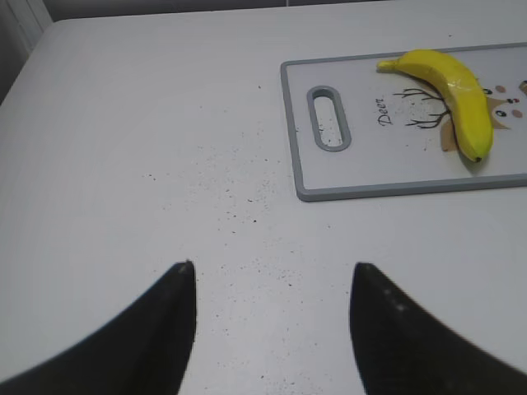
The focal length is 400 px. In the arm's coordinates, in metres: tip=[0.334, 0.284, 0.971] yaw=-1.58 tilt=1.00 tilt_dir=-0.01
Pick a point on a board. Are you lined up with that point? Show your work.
Board: at (396, 177)
Where the gripper would land if lowered straight down: below the image
Error right in the image ≈ 0.130 m
Error up in the image ≈ 0.207 m
Image right, in the arm's axes = (cos(yaw), sin(yaw)) = (cos(-1.58), sin(-1.58)) = (-0.009, -1.000)
Image up, in the arm's axes = (-sin(yaw), cos(yaw)) = (1.000, -0.009)
Move = error right × image right + error up × image up = 0.130 × (-0.009, -1.000) + 0.207 × (1.000, -0.009) = (0.206, -0.132) m
Goal = tip + move = (0.334, 0.284) + (0.206, -0.132) = (0.540, 0.152) m
Length of the move = √(0.206² + (-0.132)²) = 0.245 m
Lined up (within 0.02 m)? 0.245 ≥ 0.02, so no
